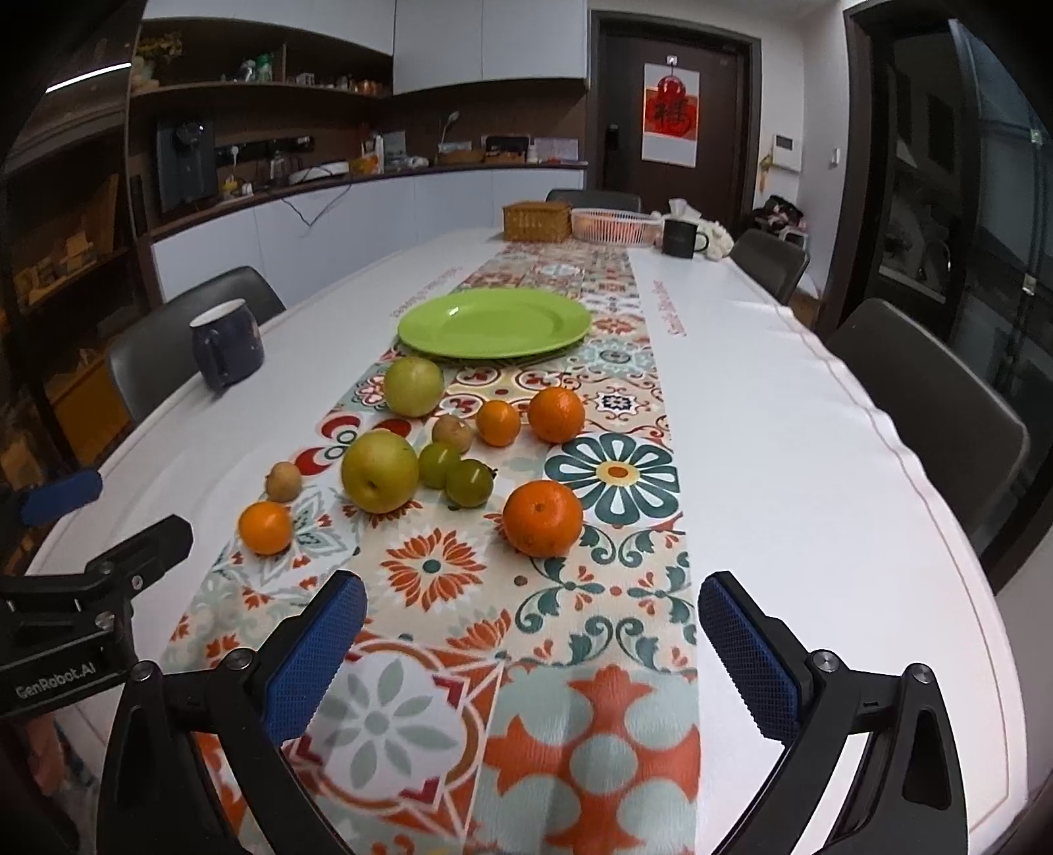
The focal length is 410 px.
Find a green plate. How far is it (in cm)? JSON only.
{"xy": [477, 321], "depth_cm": 46.6}
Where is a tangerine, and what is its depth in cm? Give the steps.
Pixel: (543, 515)
Edge pixels: (502, 519), (582, 519)
Size in pixels = 582 - 502 = 80 px
Physical size ≈ 4.1 cm
Depth = focal length × physical size / size in pixels = 410 × 4.1 / 80 = 21.0 cm
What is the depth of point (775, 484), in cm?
26.1
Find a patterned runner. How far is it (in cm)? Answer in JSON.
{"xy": [510, 702], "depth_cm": 15.3}
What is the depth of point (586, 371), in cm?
38.0
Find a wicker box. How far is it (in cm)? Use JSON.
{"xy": [528, 221], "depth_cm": 90.6}
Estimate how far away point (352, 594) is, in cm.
9.9
